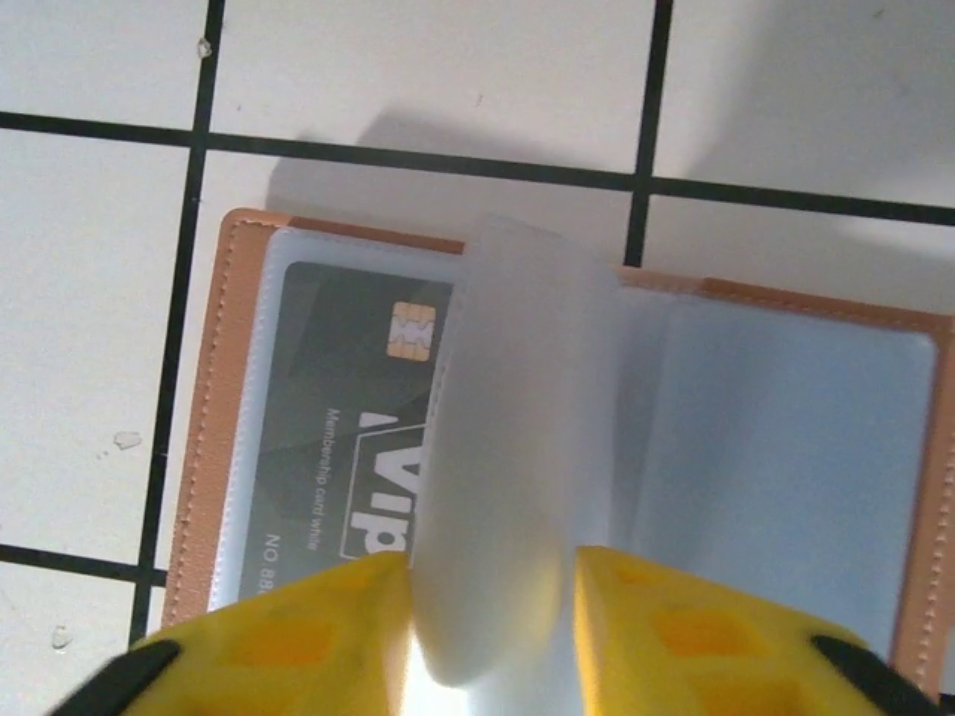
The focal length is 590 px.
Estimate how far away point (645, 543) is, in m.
0.119
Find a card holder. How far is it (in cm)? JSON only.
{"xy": [202, 419], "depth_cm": 12.6}
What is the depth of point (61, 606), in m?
0.135
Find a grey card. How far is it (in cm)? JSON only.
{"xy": [336, 433], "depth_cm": 11.9}
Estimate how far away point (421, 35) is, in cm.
13.0
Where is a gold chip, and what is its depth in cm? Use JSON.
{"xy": [414, 330], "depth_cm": 11.8}
